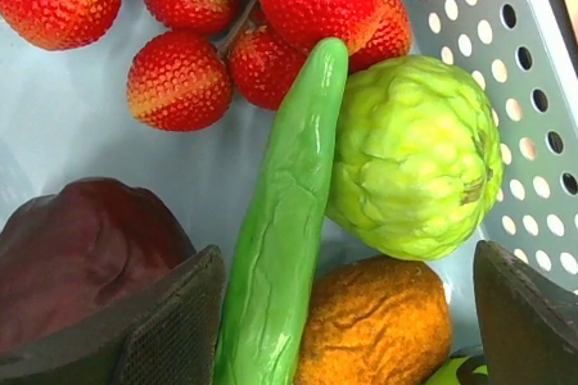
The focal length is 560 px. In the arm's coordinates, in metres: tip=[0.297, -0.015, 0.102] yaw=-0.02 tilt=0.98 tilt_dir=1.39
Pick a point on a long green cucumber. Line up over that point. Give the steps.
Long green cucumber: pixel (265, 306)
Spot straight below the gripper: (304, 248)
Offset right in the image ~ -0.021 m
Offset up in the image ~ -0.017 m
Image right, in the arm's axes = (cos(yaw), sin(yaw)) = (cos(-0.02), sin(-0.02)) = (1.000, -0.020)
Image up, in the arm's axes = (-sin(yaw), cos(yaw)) = (0.020, 1.000)
Move = offset right * image right + offset up * image up = -0.021 * (1.000, -0.020) + (-0.017) * (0.020, 1.000) = (-0.021, -0.017) m
Goal = tip + move = (0.297, -0.015) + (-0.021, -0.017) = (0.276, -0.032) m
Distance to move = sqrt((-0.021)**2 + (-0.017)**2) = 0.027 m
Lined up to begin with (within 0.02 m)? 0.027 >= 0.02, so no
